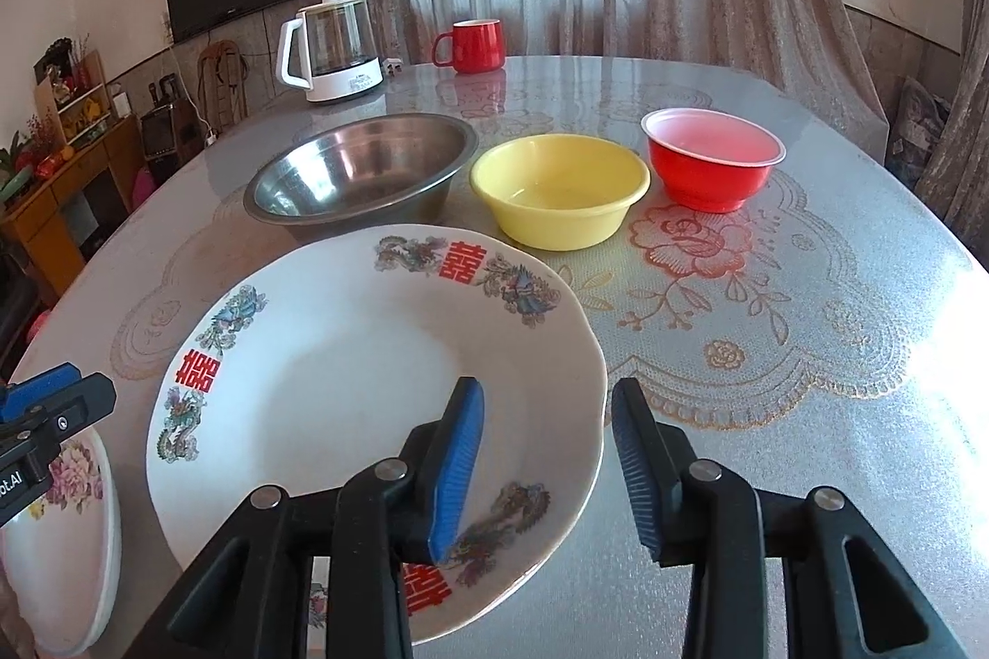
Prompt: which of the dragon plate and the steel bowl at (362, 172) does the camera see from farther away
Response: the steel bowl

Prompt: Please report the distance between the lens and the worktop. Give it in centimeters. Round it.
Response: 18 centimetres

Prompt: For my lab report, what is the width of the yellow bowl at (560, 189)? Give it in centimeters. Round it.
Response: 10 centimetres

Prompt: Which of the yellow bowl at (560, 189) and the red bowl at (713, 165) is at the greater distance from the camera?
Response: the yellow bowl

